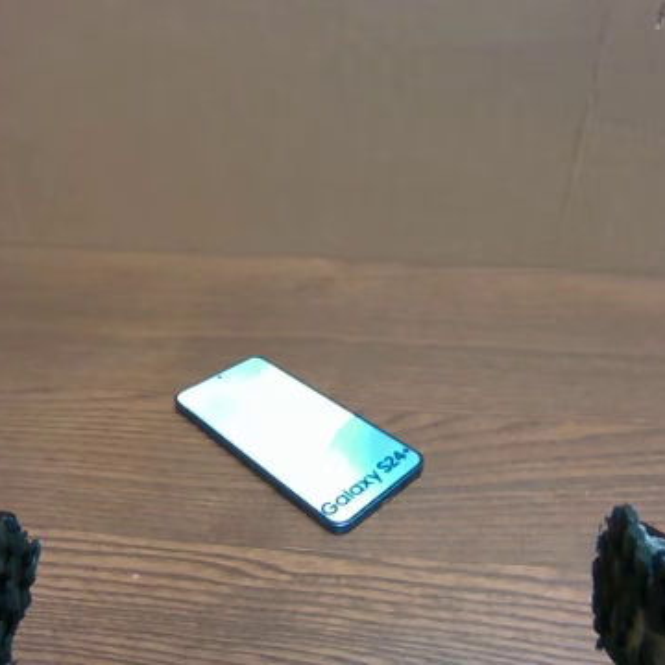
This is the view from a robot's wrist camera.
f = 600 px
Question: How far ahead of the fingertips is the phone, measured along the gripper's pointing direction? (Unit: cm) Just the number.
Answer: 21.7

